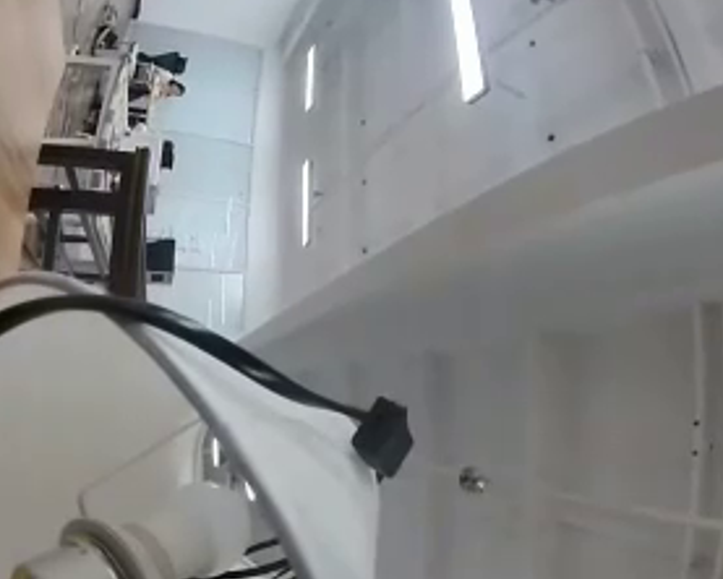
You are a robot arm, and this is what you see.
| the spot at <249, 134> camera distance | 7.12 m |
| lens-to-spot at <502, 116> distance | 3.76 m |
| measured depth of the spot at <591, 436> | 2.39 m |
